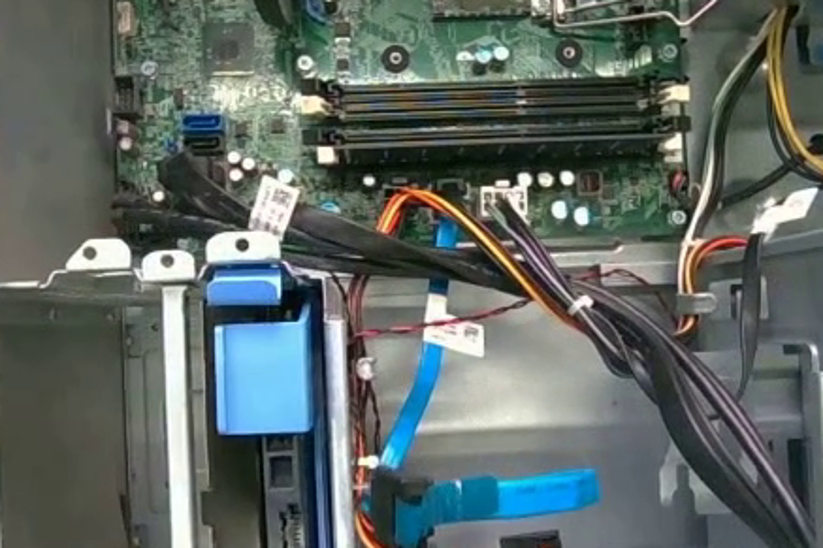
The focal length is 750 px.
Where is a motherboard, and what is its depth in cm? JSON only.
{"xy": [338, 25], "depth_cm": 32.2}
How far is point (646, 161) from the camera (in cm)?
32.7
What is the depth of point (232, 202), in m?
0.26
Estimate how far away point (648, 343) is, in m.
0.26
